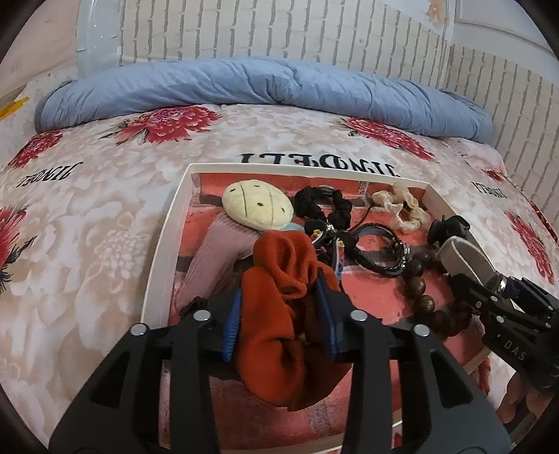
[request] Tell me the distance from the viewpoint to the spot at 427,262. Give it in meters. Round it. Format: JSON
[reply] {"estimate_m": 0.17}
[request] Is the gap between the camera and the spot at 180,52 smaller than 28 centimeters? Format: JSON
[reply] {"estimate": false}
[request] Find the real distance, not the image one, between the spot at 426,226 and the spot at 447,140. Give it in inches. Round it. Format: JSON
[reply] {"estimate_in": 29}
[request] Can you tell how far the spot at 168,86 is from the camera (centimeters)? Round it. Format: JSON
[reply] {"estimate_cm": 45}
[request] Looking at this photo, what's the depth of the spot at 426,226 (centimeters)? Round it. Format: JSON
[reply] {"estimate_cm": 23}
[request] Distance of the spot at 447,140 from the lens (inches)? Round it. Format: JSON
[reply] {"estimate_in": 25}
